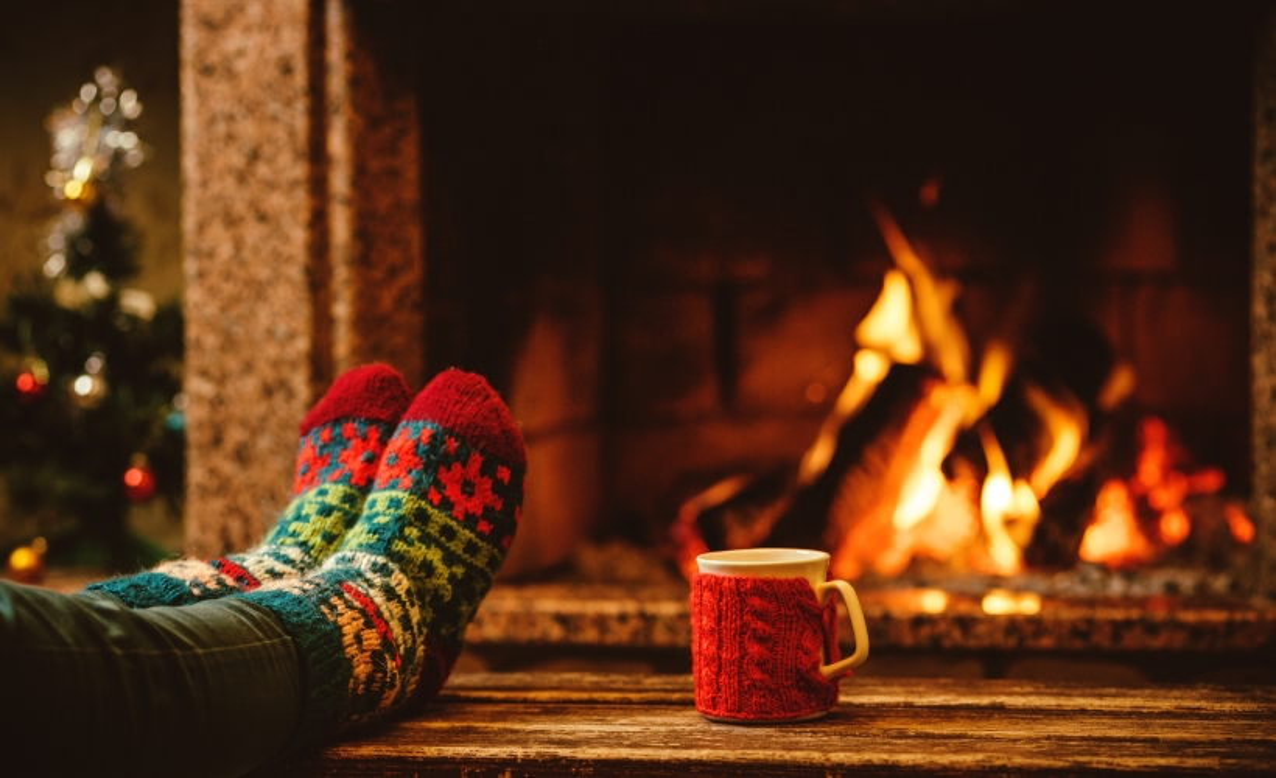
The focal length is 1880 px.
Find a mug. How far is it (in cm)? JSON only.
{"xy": [769, 635], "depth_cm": 111.5}
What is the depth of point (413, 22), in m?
1.62
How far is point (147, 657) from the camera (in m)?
1.01
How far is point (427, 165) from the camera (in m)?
1.64
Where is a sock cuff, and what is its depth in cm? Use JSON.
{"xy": [311, 655], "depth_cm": 109.0}
